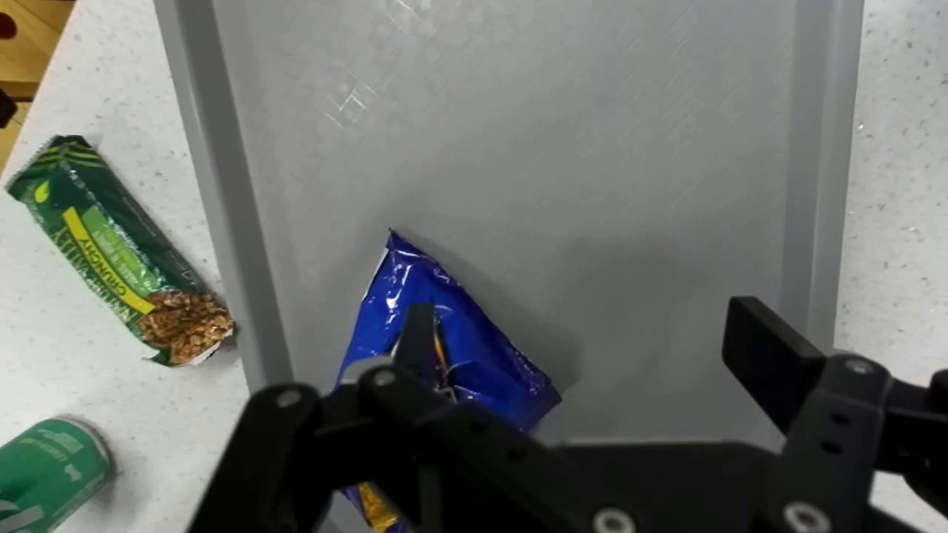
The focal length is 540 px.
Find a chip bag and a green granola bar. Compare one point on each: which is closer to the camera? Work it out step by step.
Chip bag: pixel (481, 363), depth ≈ 24.7 cm
Green granola bar: pixel (95, 237), depth ≈ 28.0 cm
Depths: 24.7 < 28.0
Closer: chip bag
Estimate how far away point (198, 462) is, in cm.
34.6
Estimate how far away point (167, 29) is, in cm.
25.1
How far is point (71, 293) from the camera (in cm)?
31.9
